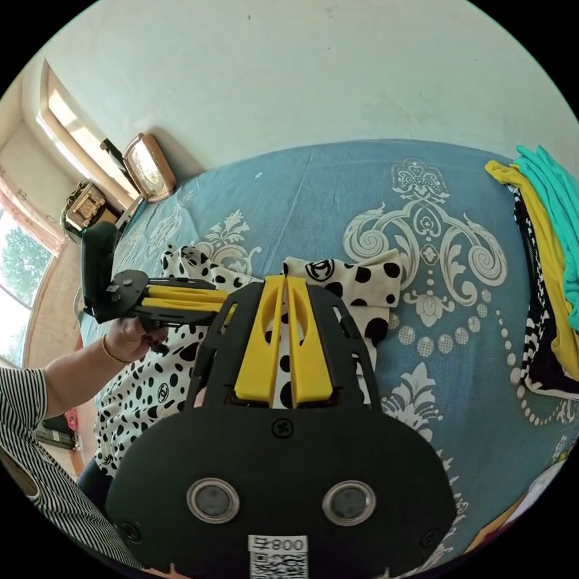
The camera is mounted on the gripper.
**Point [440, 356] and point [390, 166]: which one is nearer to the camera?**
Point [440, 356]

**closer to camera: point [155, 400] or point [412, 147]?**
Point [155, 400]

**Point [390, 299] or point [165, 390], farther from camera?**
Point [165, 390]

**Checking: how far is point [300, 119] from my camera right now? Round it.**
53 centimetres

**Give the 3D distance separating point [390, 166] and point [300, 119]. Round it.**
40 centimetres

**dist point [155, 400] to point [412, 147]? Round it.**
104 centimetres

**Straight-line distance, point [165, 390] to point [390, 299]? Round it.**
52 centimetres

